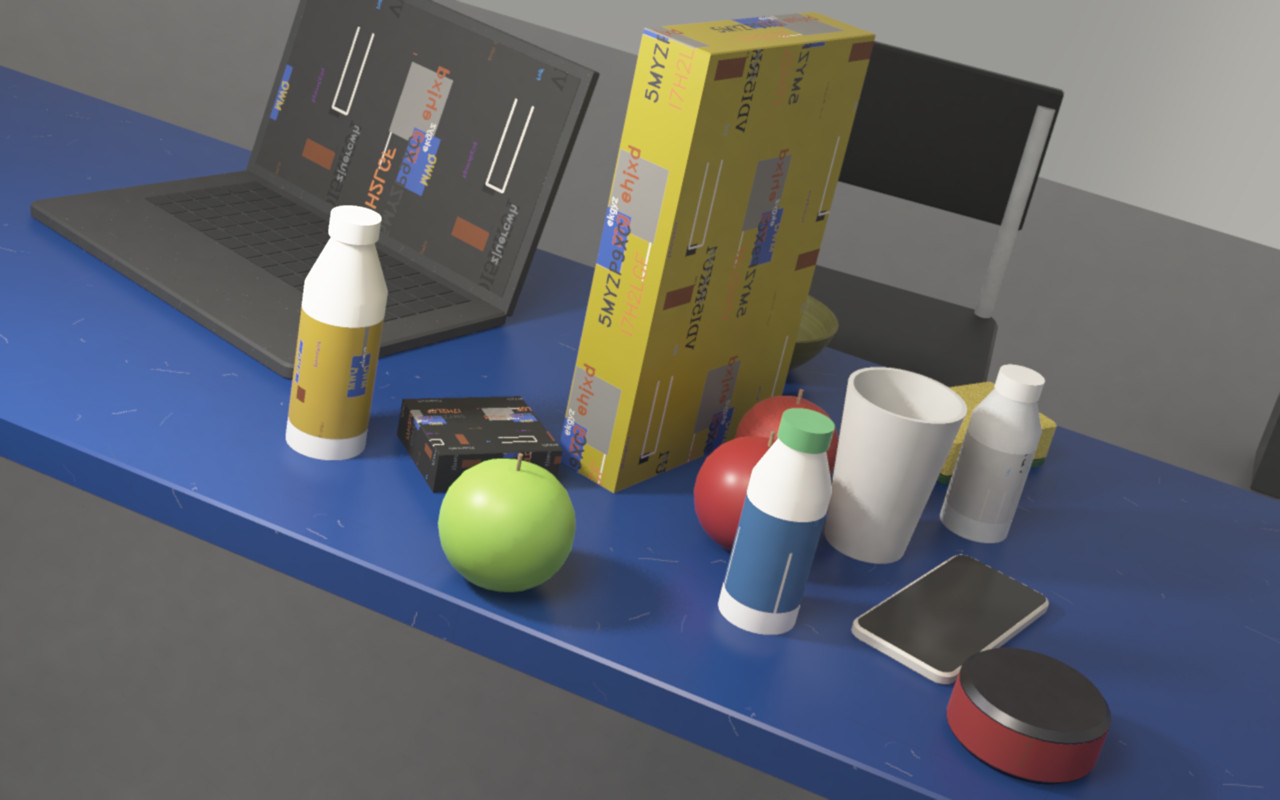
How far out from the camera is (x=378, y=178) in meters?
1.398

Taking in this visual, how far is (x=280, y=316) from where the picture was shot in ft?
4.046

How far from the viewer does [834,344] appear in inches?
102.83

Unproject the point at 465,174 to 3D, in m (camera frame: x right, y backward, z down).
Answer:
(-0.137, -1.345, -0.176)

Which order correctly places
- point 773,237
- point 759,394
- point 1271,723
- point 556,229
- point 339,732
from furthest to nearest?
point 556,229, point 339,732, point 759,394, point 773,237, point 1271,723

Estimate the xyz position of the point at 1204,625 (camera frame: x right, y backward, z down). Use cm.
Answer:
(36.8, -112.0, 14.7)

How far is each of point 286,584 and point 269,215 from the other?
4.138 feet

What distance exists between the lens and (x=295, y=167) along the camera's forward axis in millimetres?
1452

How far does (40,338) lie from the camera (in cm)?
115.5

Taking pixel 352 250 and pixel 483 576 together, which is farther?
pixel 352 250

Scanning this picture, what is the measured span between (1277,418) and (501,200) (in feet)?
8.604

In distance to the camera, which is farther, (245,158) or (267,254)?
(245,158)

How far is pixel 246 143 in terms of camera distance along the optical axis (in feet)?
13.984

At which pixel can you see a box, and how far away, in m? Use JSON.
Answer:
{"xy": [472, 436], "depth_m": 1.092}

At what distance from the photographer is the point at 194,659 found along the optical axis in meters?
2.358

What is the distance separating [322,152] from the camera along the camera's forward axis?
56.47 inches

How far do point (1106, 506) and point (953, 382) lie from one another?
1.329 metres

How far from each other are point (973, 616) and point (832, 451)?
0.152m

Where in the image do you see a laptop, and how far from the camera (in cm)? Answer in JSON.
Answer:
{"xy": [377, 141], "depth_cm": 139.9}
